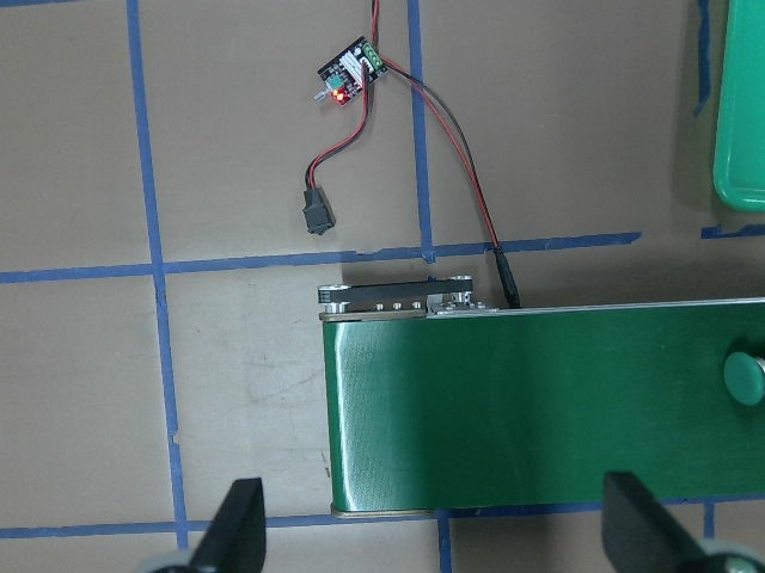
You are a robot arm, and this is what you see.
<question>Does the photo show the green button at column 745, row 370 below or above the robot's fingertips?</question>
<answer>Above.</answer>
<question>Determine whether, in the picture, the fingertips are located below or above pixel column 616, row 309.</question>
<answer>Below.</answer>
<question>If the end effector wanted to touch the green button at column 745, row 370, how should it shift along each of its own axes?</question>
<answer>Right by 0.249 meters, down by 0.030 meters, forward by 0.245 meters.</answer>
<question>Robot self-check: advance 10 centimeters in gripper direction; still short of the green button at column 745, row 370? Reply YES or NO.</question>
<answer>YES.</answer>
